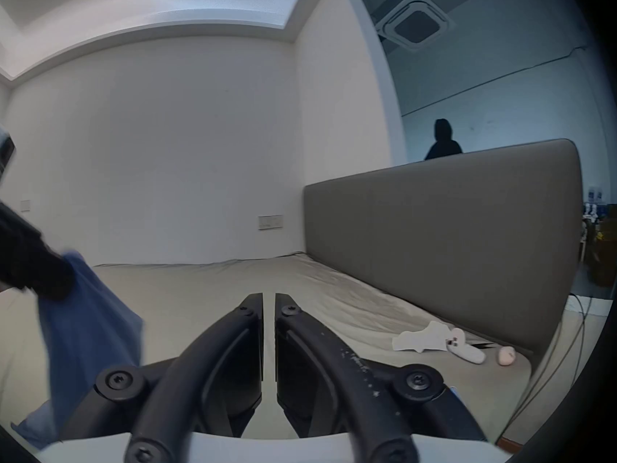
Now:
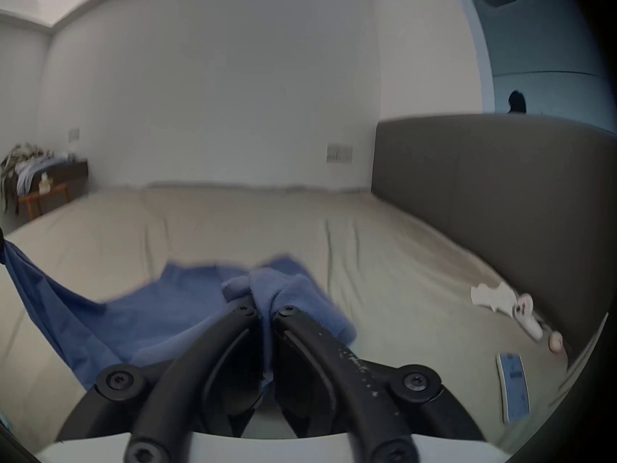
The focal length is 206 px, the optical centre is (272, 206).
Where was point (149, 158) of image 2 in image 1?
[94, 239]
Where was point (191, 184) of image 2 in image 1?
[135, 265]
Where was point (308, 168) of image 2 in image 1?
[243, 241]
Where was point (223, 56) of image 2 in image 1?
[156, 138]
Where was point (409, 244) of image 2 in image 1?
[334, 304]
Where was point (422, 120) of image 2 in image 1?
[337, 183]
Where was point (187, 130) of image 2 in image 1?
[127, 212]
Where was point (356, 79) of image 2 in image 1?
[279, 150]
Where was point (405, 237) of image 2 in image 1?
[331, 297]
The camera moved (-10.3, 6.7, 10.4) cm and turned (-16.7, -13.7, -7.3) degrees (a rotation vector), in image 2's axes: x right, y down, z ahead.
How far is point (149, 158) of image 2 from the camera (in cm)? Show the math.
In image 1: (94, 239)
Lens distortion: too large to triangulate
Depth by eye ≈ 129.0 cm
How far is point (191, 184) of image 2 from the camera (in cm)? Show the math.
In image 1: (135, 265)
Lens distortion: too large to triangulate
Depth by eye ≈ 136.1 cm
